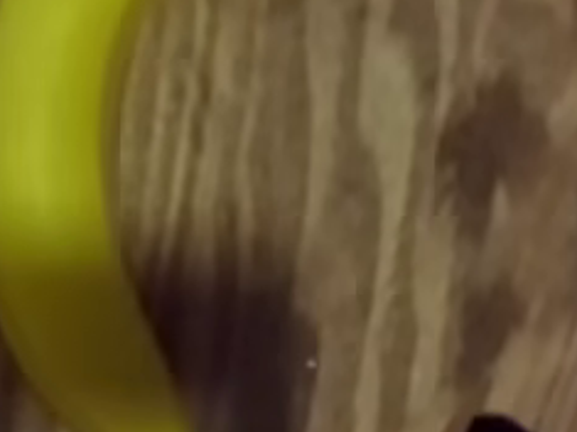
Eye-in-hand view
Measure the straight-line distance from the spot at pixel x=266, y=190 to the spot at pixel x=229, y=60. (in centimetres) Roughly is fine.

3 cm

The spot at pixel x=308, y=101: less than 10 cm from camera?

no

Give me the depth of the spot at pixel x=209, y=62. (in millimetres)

233 mm

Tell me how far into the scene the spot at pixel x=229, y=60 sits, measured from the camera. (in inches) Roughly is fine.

9 in

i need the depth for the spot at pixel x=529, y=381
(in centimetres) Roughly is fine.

24 cm

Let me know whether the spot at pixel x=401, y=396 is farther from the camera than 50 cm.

no

